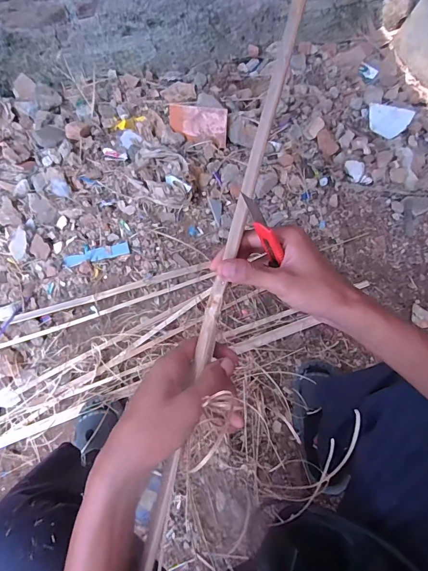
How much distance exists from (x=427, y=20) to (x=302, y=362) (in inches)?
53.95

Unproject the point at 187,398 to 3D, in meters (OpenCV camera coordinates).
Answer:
(-0.023, 0.098, 0.311)

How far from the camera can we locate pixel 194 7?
1.26 meters

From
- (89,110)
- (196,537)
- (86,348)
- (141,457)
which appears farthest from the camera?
(89,110)

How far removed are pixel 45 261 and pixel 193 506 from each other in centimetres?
76.5

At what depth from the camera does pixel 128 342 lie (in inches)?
37.74

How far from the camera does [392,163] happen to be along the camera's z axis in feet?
3.97

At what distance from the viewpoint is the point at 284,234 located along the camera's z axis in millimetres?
360

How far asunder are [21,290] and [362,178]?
1130 mm

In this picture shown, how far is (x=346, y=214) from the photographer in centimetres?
117.5

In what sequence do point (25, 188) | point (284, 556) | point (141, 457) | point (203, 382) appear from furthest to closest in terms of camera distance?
point (25, 188), point (284, 556), point (203, 382), point (141, 457)

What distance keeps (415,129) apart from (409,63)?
347 mm

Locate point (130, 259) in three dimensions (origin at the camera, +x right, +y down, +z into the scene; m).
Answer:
(-0.252, -0.077, 1.084)

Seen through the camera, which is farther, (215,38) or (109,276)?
(215,38)

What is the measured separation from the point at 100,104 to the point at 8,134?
0.33m

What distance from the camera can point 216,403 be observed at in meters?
0.33

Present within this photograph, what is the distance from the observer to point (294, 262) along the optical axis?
35.6cm

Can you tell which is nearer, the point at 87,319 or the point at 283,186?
the point at 87,319

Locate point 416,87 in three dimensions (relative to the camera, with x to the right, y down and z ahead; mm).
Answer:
(778, -759, 1383)

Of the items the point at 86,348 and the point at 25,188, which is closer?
the point at 86,348

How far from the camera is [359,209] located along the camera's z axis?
1.19m

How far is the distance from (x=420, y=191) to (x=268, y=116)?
103.9cm

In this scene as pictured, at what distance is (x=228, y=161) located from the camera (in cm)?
120.8
